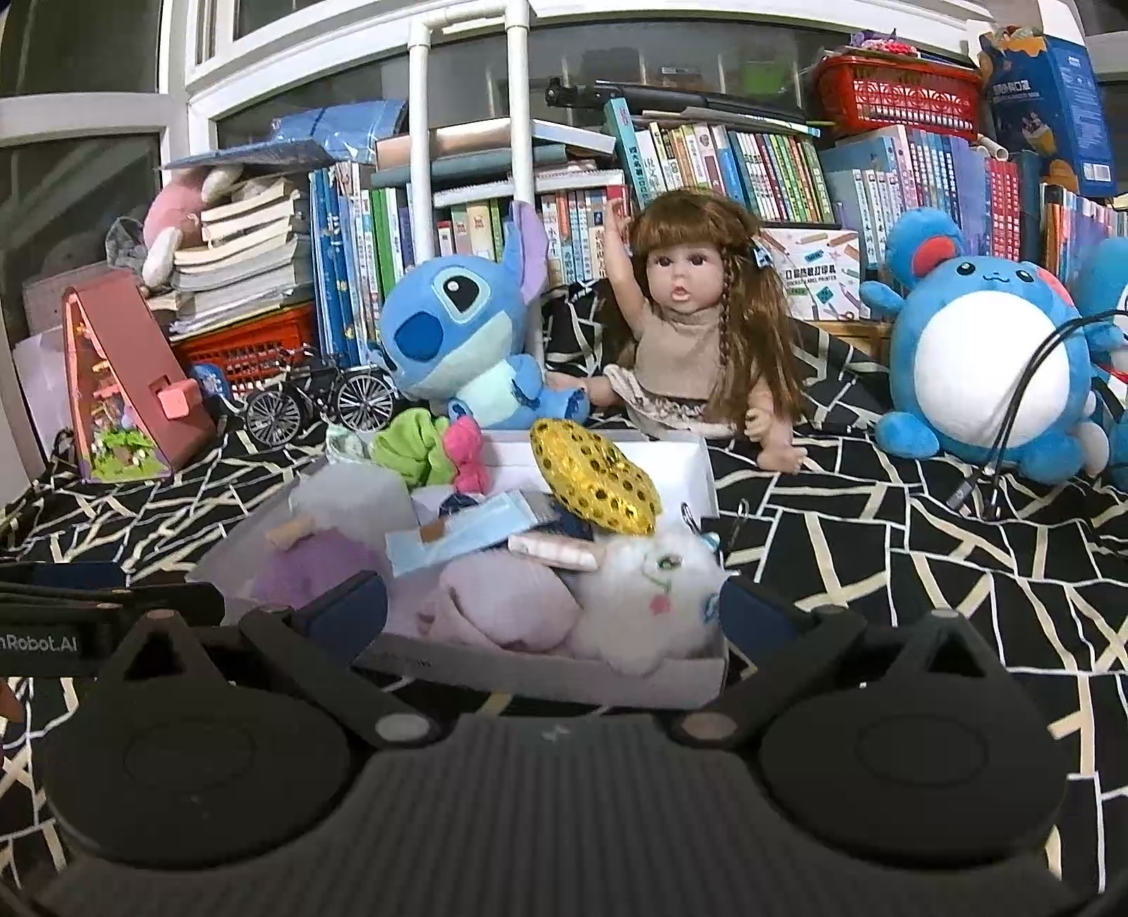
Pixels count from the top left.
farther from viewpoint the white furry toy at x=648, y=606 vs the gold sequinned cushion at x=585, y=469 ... the gold sequinned cushion
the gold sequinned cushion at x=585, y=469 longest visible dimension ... 84 mm
